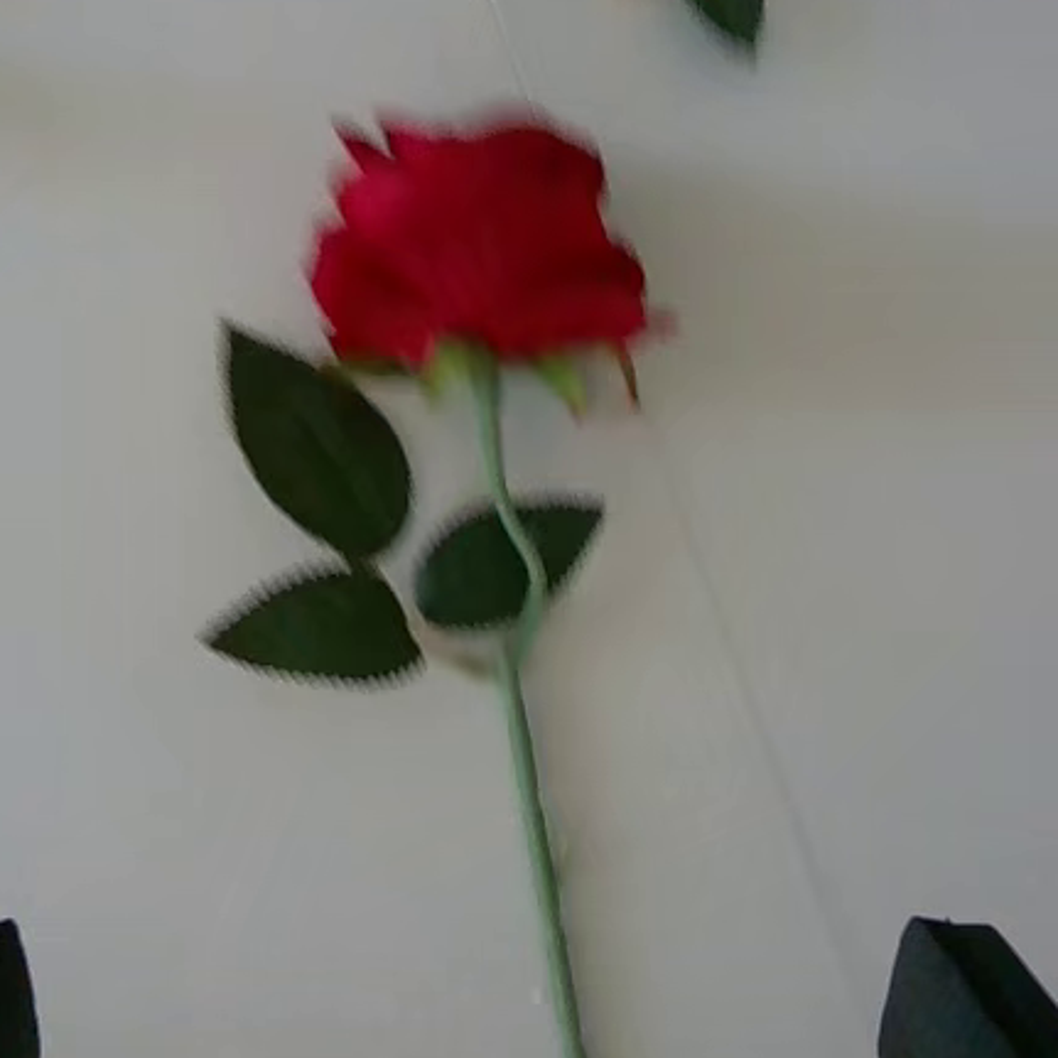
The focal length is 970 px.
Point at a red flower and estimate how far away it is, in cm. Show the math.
Pixel: (504, 236)
Opposite edges: (315, 252), (604, 232)
Size in the image = √((604 - 315)² + (252 - 232)²) = 290 px
Physical size ≈ 6.9 cm
Distance from the camera = focal length × physical size / size in the image = 970 × 6.9 / 290 = 23.1 cm
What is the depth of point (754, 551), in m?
0.291
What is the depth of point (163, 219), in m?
0.268
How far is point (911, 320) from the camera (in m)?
0.306
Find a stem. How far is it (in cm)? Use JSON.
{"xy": [487, 389], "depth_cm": 26.0}
